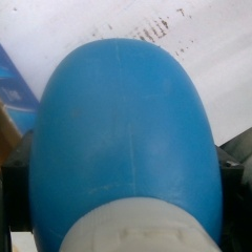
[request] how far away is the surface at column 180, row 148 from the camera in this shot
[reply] About 2.8 inches from the camera.
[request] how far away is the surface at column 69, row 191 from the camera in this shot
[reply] About 2.5 inches from the camera.
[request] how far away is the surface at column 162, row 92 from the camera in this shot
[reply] About 3.0 inches from the camera.
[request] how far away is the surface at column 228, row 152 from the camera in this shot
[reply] About 23.0 inches from the camera.
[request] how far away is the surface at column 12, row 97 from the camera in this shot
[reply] About 11.3 inches from the camera.
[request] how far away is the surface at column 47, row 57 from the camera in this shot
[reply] About 15.6 inches from the camera.
